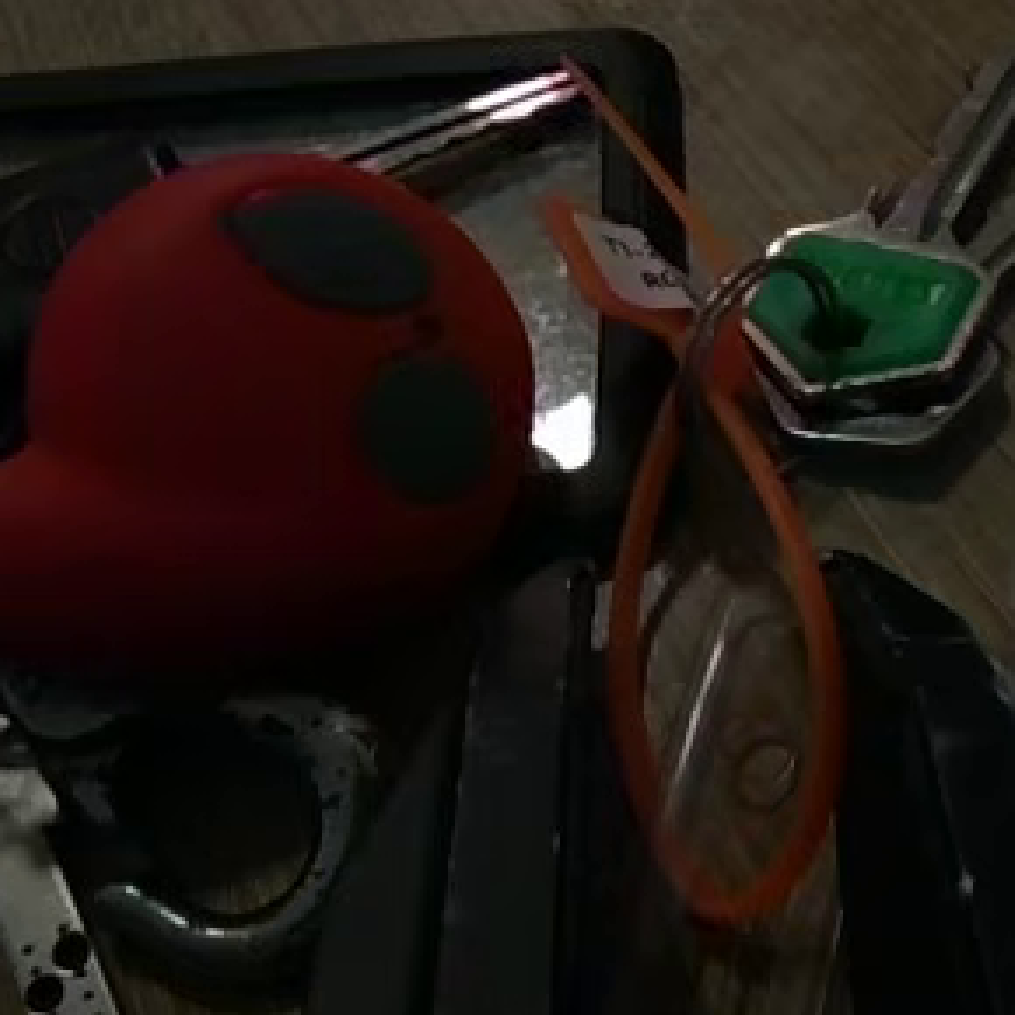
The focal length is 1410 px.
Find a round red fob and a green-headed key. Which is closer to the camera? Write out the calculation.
Round red fob: at (236, 414), depth ≈ 10.4 cm
Green-headed key: at (876, 309), depth ≈ 13.3 cm
Depths: 10.4 < 13.3
Answer: round red fob
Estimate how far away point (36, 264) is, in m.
0.124
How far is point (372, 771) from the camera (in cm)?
11.5
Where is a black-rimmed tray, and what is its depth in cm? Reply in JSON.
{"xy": [183, 117], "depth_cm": 16.5}
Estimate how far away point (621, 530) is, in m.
0.124
